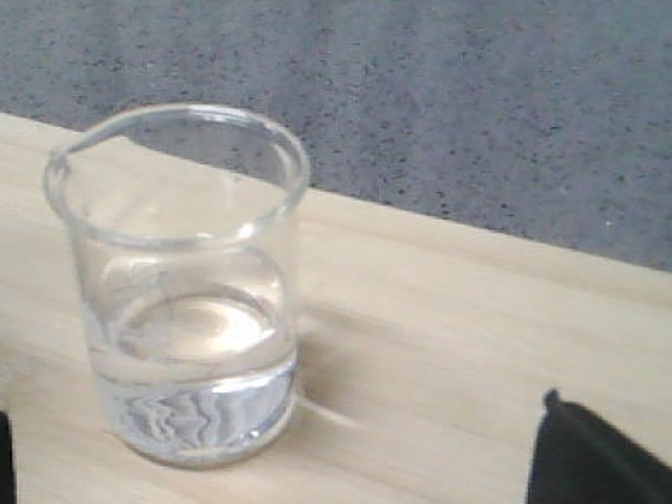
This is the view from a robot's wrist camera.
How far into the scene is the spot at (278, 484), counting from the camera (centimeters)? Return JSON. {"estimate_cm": 17.4}
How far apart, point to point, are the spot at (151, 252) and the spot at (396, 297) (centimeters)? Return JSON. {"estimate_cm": 9.0}
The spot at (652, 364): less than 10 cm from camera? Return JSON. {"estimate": false}
